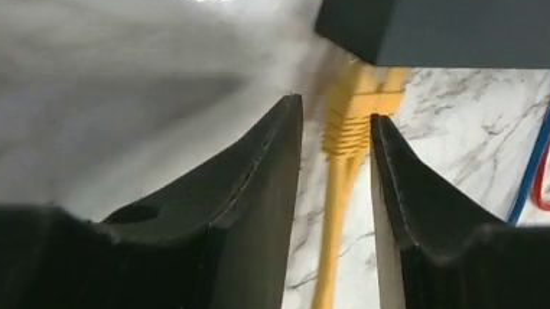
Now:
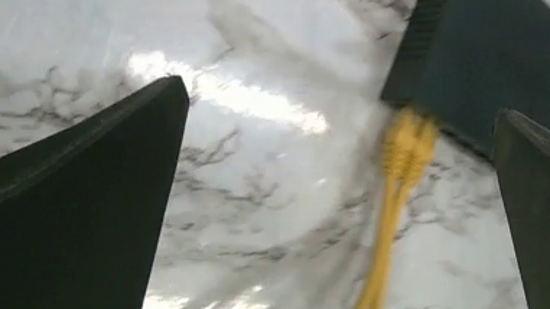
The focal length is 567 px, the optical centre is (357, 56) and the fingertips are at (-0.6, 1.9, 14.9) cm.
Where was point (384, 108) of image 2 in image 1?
[322, 42]
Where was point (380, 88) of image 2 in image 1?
[313, 16]
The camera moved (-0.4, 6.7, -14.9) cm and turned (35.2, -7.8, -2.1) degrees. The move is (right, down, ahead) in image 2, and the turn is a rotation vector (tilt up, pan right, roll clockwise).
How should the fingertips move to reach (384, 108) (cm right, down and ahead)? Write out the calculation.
In image 1: (322, 42)
Lens distortion: small
Corrected for the turn = (322, 42) rotated by (-35.2, 7.8, 2.1) degrees = (396, 436)
Parallax in y = 436 - 108 = 328 px
Pixels from centre = 436 - 56 = 380 px
Depth = (focal length * move down - pixels from centre * move ahead) / parallax = (567 * 6.7 - 380 * (-14.9)) / 328 = (3798.9 - (-5662)) / 328 = 9460.9 / 328 = 28.8 cm
Right of the camera = (x - centre x) * depth / focal length = (384 - 357) * 28.8 / 567 = 1.4 cm
Down from the camera = (y - centre y) * depth / focal length = (108 - 56) * 28.8 / 567 = 2.6 cm
From the fingertips = (right, down, depth) - fingertips = (1.4, 2.6, 28.8) - (-0.6, 1.9, 14.9) = (2.0, 0.7, 13.9) cm
Between the fingers? no
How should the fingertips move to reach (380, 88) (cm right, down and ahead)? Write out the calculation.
In image 1: (313, 16)
Lens distortion: small
Corrected for the turn = (313, 16) rotated by (-35.2, 7.8, 2.1) degrees = (387, 399)
Parallax in y = 399 - 88 = 311 px
Pixels from centre = 399 - 56 = 343 px
Depth = (focal length * move down - pixels from centre * move ahead) / parallax = (567 * 6.7 - 343 * (-14.9)) / 311 = (3798.9 - (-5110.7)) / 311 = 8909.6 / 311 = 28.6 cm
Right of the camera = (x - centre x) * depth / focal length = (380 - 357) * 28.6 / 567 = 1.2 cm
Down from the camera = (y - centre y) * depth / focal length = (88 - 56) * 28.6 / 567 = 1.6 cm
From the fingertips = (right, down, depth) - fingertips = (1.2, 1.6, 28.6) - (-0.6, 1.9, 14.9) = (1.8, -0.3, 13.7) cm
Between the fingers? no
